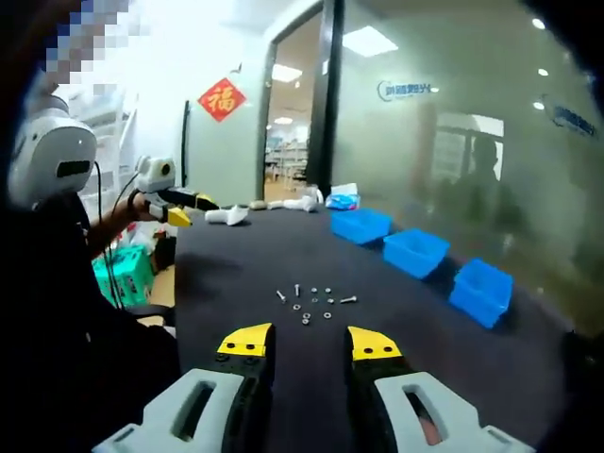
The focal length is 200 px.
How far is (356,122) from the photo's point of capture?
0.79 metres

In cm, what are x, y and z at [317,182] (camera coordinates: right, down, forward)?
(3.1, -26.3, 100.8)

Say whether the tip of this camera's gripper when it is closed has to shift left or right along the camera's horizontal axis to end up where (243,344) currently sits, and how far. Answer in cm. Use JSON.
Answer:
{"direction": "left", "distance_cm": 4.2}

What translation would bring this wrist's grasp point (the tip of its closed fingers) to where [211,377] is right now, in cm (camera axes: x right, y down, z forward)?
(-4.7, -0.4, -7.7)

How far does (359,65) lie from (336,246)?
2.836 feet

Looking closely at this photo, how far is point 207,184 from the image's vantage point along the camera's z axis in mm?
1600

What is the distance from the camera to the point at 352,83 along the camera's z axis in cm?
74.4

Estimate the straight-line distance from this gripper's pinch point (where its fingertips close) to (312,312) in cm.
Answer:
15.2

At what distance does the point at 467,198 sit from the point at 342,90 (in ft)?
2.54

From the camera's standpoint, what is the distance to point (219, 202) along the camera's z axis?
1715 millimetres

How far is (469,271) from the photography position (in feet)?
1.05

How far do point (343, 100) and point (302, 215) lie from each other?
24.91 inches

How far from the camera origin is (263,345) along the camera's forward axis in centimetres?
7.7

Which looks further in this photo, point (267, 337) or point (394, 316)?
point (394, 316)

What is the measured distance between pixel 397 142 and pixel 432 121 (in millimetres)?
169

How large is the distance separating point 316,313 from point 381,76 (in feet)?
2.90

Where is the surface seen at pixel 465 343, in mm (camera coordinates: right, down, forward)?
(224, 161, 193)

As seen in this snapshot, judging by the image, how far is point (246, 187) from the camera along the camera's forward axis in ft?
5.86

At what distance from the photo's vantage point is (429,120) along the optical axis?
0.51 meters

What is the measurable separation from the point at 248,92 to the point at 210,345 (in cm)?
193.2

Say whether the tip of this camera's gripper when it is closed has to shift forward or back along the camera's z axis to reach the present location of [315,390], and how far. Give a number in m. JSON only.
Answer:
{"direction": "forward", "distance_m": 0.029}

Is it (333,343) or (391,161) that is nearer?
(333,343)

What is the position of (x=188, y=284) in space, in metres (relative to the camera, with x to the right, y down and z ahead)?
(-0.211, 0.087, 0.289)

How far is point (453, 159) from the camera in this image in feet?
1.57

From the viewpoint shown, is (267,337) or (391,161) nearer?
(267,337)

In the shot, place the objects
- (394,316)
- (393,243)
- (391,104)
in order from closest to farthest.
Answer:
(394,316) < (393,243) < (391,104)

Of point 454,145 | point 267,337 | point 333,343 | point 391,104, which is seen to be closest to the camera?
point 267,337
